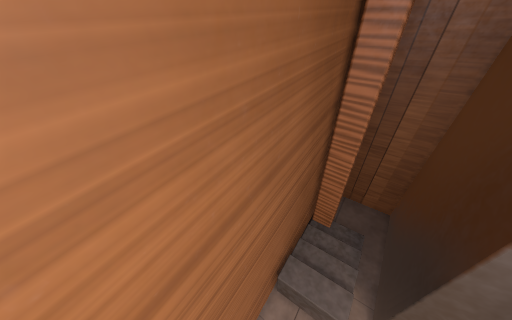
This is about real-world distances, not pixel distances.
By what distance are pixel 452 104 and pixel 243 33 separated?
1.801 meters

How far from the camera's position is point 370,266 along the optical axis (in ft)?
5.758

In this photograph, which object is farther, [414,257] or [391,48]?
[414,257]

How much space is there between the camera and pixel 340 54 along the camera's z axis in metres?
0.974

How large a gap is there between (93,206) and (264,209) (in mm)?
627

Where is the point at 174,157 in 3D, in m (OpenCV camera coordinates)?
(-0.147, -0.004, 0.333)

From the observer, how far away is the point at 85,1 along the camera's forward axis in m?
0.185

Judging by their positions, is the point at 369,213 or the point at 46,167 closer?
the point at 46,167

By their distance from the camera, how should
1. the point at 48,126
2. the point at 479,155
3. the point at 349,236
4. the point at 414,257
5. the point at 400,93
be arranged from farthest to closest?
1. the point at 349,236
2. the point at 400,93
3. the point at 414,257
4. the point at 479,155
5. the point at 48,126

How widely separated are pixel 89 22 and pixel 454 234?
4.592ft

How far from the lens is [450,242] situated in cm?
88.4

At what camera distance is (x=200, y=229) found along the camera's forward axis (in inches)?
18.46

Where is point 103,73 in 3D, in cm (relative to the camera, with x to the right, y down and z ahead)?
(-17.7, -10.0, 21.4)

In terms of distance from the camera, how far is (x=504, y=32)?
1.090m

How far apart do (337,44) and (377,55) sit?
286 millimetres

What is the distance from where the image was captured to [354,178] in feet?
7.164

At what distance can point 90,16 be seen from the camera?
0.191 m

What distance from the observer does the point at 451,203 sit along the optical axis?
1007mm

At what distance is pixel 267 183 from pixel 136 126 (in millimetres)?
536

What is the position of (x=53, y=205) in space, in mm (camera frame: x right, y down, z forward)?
(-237, 53, 217)

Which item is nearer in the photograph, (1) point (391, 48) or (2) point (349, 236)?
(1) point (391, 48)

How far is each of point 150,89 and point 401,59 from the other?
182.3 cm

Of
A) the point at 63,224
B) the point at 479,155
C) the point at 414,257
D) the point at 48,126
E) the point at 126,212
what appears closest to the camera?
the point at 48,126
